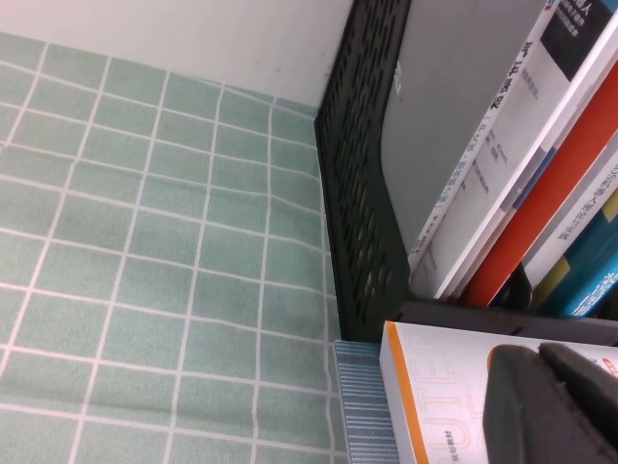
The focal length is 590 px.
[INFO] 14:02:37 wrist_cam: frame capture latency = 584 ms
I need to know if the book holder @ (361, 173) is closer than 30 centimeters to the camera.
No
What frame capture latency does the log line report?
584 ms
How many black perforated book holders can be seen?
There is one black perforated book holder.
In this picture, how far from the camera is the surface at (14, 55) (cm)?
49.8 centimeters
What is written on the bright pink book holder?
The book holder isn't pink; it's black.
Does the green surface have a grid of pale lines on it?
Yes, it does.
